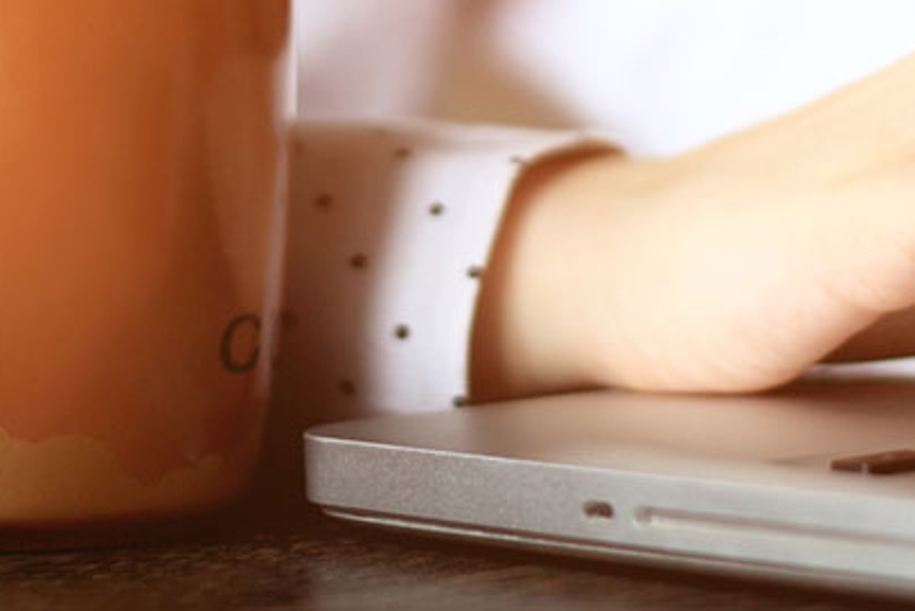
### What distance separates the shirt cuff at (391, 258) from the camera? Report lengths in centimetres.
80.8 cm

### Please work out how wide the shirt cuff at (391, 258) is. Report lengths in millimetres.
56 mm

